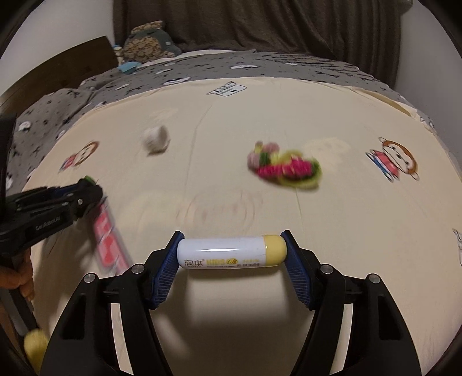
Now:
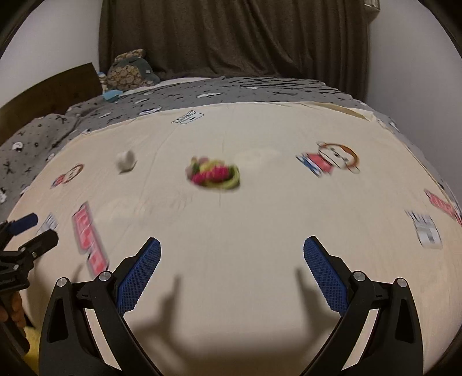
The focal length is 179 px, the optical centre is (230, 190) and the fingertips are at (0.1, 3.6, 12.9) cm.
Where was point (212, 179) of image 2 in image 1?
[290, 175]
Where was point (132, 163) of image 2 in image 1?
[164, 142]
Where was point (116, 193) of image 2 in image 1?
[146, 183]
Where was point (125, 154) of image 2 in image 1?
[156, 130]
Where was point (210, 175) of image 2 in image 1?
[288, 171]
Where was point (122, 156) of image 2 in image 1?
[153, 133]
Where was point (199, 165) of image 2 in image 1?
[269, 154]
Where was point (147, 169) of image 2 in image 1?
[187, 152]
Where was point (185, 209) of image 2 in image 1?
[256, 216]
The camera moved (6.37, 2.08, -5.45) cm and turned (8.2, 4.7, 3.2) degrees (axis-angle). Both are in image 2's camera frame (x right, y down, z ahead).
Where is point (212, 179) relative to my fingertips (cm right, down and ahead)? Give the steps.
Same point in image 1: (290, 175)
Lens distortion: small
Corrected for the turn = (290, 175) rotated by (-8.2, -4.7, -3.2) degrees = (274, 198)
Parallax in x = 274 - 212 = 62 px
Pixels from centre = 274 - 230 = 44 px
Depth = (focal length * move right - pixels from centre * move ahead) / parallax = (179 * 6.37 - 44 * (-5.45)) / 62 = (1140.23 - (-239.8)) / 62 = 1380.03 / 62 = 22.3 cm
Right of the camera = (x - centre x) * depth / focal length = (212 - 230) * 22.3 / 179 = -2.2 cm
Down from the camera = (y - centre y) * depth / focal length = (179 - 190) * 22.3 / 179 = -1.4 cm
From the fingertips = (right, down, depth) - fingertips = (-2.2, -1.4, 22.3) - (0.1, 3.6, 12.9) = (-2.3, -5.0, 9.4) cm
Would closing now pinch that exact spot? no
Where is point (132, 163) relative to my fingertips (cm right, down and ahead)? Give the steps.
Same point in image 1: (164, 142)
Lens distortion: too large to triangulate
Depth ≈ 27.6 cm
Right of the camera ≈ -17.2 cm
Down from the camera ≈ -4.7 cm
From the fingertips = (right, down, depth) - fingertips = (-17.2, -4.7, 27.6) - (0.1, 3.6, 12.9) = (-17.3, -8.3, 14.7) cm
Would closing now pinch that exact spot? no
